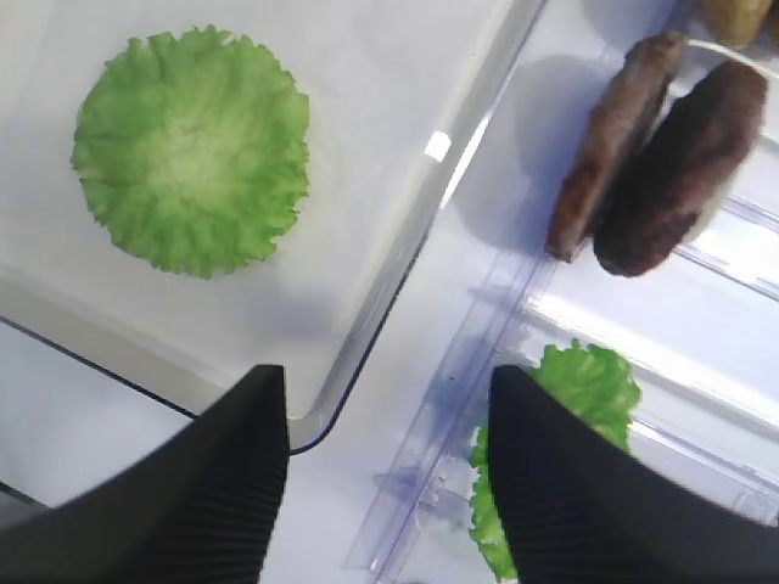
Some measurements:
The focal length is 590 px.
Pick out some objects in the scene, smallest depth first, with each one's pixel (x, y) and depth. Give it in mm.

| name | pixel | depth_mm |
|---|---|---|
| brown fried food piece | [620, 124] | 199 |
| brown fried food piece | [709, 132] | 202 |
| green lettuce leaf | [597, 383] | 223 |
| green lettuce leaf | [190, 150] | 283 |
| clear plastic container | [398, 91] | 289 |
| clear plastic container | [696, 331] | 293 |

